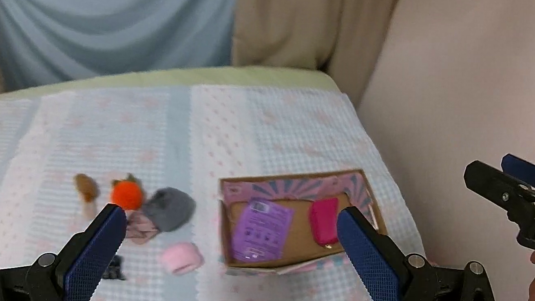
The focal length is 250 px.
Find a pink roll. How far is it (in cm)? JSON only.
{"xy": [181, 256], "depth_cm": 47.3}
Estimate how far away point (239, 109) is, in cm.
77.7
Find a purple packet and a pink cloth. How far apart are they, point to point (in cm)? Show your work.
Purple packet: pixel (265, 228), depth ≈ 50.0 cm
Pink cloth: pixel (140, 231), depth ≈ 46.6 cm
Gap in the image plane ≈ 25.7 cm
Depth gap = 50.0 - 46.6 = 3.4 cm
Straight-line distance = sqrt(gap in the image plane^2 + depth gap^2) = sqrt(25.7^2 + 3.4^2) = 25.9 cm
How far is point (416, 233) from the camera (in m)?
0.49
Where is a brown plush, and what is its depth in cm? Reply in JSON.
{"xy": [86, 187], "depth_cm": 52.9}
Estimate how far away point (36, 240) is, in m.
0.45
